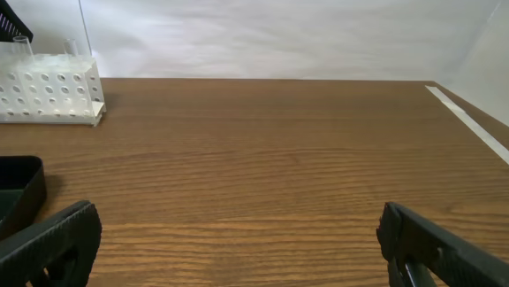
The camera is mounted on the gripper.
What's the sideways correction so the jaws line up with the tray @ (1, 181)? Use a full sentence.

Laterally, the tray lies away from the gripper tips by 27.4 cm to the left.

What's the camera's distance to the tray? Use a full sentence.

Seen from the camera, the tray lies at a depth of 31.6 cm.

